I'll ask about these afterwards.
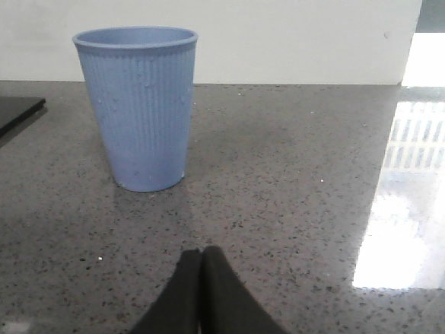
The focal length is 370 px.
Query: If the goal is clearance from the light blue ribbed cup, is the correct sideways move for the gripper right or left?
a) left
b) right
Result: b)
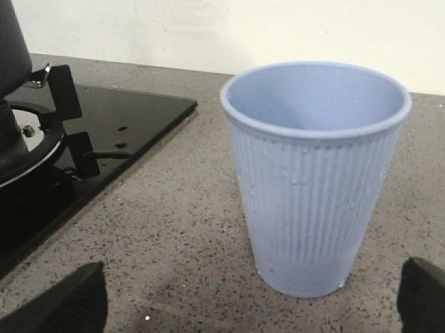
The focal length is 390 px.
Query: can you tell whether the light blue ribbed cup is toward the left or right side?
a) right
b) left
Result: a)
